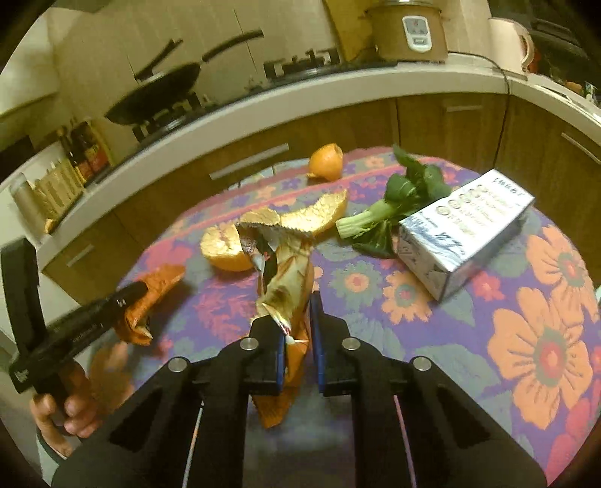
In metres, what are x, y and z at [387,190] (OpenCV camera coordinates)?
(0.071, -0.043, 0.175)

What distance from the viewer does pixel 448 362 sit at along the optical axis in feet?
0.358

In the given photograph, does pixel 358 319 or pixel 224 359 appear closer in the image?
pixel 224 359

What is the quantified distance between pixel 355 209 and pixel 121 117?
0.633m

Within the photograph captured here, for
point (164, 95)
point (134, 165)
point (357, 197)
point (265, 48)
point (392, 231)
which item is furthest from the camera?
point (265, 48)

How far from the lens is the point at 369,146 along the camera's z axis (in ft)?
1.333

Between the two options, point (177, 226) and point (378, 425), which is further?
point (177, 226)

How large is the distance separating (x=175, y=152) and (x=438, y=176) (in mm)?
362

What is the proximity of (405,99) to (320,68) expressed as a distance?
0.267 meters

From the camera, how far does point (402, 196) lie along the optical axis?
165 mm

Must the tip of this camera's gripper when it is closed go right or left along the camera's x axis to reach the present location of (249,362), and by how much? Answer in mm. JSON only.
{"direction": "left", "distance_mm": 19}

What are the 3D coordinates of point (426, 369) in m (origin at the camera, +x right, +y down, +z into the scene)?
(0.043, 0.043, 0.062)

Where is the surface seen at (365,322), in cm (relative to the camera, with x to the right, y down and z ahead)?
(4.5, 5.4, 14.8)

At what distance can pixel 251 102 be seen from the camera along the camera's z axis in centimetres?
30.1

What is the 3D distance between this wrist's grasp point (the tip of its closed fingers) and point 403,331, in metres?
0.071

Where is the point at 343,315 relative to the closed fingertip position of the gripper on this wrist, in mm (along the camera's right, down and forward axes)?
(30, 14, 28)

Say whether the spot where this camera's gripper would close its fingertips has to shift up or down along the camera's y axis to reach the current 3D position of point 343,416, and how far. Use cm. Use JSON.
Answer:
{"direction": "down", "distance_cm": 6.6}

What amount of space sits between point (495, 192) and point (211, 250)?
0.855ft

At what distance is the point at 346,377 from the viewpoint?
0.215 feet

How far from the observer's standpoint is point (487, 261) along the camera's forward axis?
0.142 metres

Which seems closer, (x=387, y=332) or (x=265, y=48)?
(x=387, y=332)

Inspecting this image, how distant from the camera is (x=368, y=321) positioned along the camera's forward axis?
149 mm

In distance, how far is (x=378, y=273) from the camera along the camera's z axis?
0.565 ft

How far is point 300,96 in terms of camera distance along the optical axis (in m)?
0.308

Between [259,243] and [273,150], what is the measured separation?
291 millimetres

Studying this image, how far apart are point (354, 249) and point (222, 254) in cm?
11.7

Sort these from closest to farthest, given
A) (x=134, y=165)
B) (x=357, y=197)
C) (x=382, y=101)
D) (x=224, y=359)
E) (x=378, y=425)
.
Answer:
1. (x=378, y=425)
2. (x=224, y=359)
3. (x=357, y=197)
4. (x=134, y=165)
5. (x=382, y=101)
